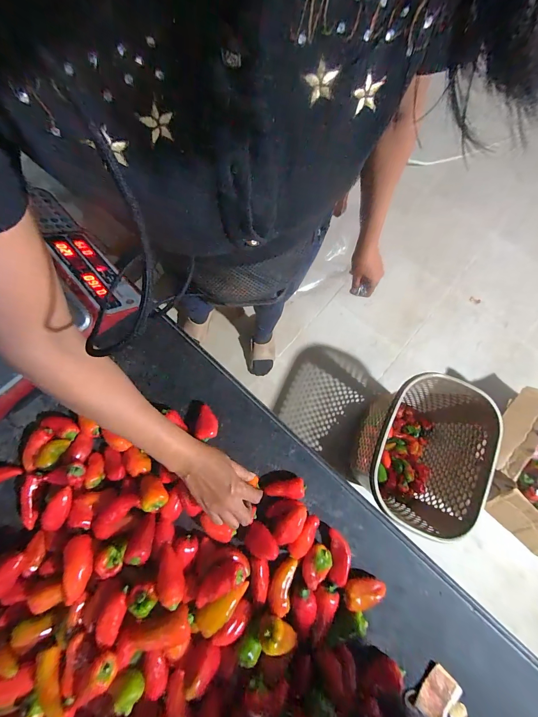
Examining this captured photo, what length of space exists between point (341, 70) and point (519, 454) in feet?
3.809

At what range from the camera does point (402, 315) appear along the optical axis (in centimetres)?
134.7

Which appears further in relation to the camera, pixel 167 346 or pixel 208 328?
pixel 208 328

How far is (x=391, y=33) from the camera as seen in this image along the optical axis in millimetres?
166

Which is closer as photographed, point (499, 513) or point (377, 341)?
point (499, 513)

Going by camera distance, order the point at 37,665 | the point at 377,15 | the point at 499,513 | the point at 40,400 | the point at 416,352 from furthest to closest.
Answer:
the point at 416,352 > the point at 499,513 > the point at 40,400 > the point at 37,665 > the point at 377,15

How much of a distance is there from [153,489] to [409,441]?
976 mm

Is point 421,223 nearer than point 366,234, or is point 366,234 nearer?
point 366,234

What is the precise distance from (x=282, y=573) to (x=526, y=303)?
1.579 metres

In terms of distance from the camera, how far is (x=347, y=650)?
17.31 inches

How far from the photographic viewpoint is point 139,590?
0.410m

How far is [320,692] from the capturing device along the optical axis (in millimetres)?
404

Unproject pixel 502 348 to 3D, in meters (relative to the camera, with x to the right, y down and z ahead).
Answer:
(1.043, -0.046, 1.279)

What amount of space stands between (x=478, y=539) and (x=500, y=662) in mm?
893

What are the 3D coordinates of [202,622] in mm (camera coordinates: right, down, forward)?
(-96, 382, 414)

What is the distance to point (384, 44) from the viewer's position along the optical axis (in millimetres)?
170

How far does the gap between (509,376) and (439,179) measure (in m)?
1.025

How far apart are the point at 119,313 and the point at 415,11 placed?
52.3 centimetres

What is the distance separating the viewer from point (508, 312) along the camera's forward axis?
1.316m

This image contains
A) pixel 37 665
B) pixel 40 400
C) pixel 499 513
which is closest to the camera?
pixel 37 665

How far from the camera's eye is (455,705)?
16.62 inches

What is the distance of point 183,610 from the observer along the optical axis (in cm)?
40.7

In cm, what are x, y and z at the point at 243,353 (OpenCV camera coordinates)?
(-11.9, -2.2, 131.1)
